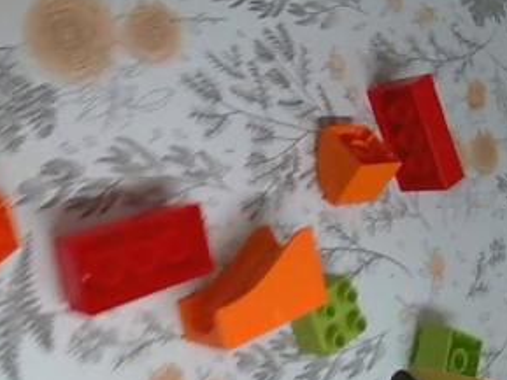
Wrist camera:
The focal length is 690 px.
If the image were flipped so that left becomes right, which side of the red lego seen at (123, 261) would the orange lego seen at (271, 284) be on, right or left?
Left
Rotate this picture by 180°. Which side is the orange lego seen at (271, 284) on relative to the red lego seen at (123, 261), left or right?
Left
